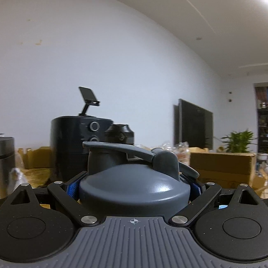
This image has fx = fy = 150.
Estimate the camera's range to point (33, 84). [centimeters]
76
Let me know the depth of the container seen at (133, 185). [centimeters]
9
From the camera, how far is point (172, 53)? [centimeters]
164
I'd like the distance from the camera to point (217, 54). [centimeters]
199
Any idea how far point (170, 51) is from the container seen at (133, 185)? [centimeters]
190
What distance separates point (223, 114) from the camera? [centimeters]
269
